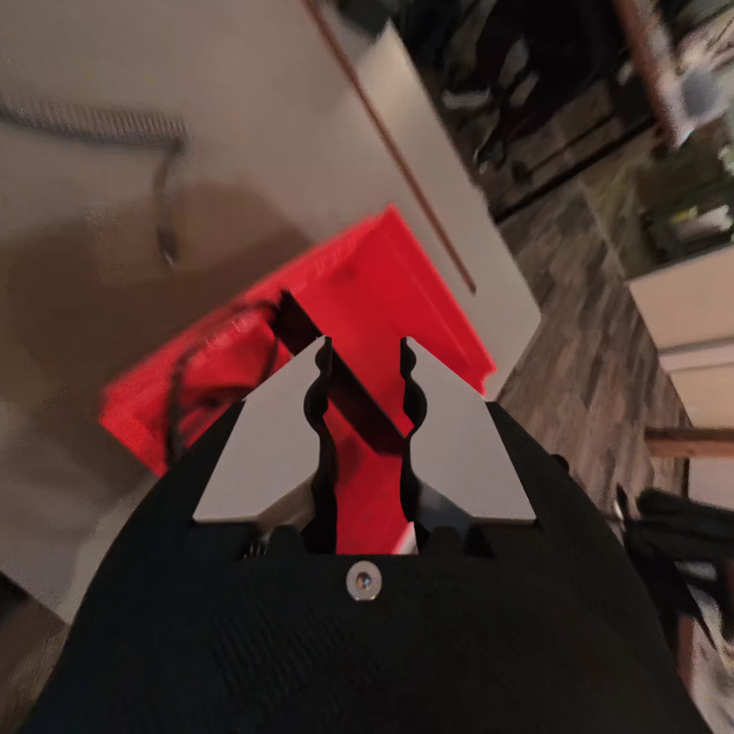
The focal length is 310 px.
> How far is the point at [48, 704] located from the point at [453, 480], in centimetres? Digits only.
7.2
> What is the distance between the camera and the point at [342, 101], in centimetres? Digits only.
43.3
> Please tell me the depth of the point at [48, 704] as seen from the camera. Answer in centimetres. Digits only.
4.1
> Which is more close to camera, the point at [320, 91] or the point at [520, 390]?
point at [320, 91]
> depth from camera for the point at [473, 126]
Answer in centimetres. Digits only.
203.7
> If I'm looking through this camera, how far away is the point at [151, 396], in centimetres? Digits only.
20.9
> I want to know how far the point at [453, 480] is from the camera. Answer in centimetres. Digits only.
7.1
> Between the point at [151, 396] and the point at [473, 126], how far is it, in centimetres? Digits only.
258.1
